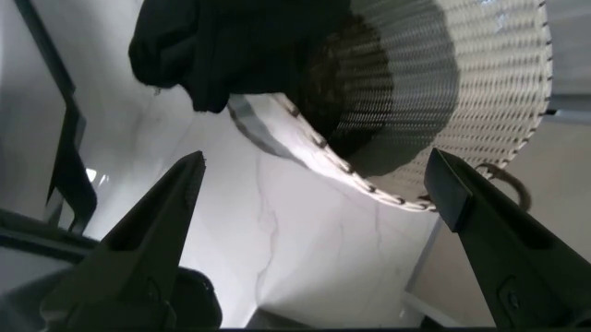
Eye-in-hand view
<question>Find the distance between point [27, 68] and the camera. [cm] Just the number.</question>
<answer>32.5</answer>
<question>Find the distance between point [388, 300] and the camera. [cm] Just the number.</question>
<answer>111.9</answer>
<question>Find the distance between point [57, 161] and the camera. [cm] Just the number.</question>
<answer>37.5</answer>
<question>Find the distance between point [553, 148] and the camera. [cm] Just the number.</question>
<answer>98.3</answer>
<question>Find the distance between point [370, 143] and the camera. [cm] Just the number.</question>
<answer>68.3</answer>
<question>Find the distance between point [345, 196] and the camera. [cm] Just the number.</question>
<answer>91.0</answer>
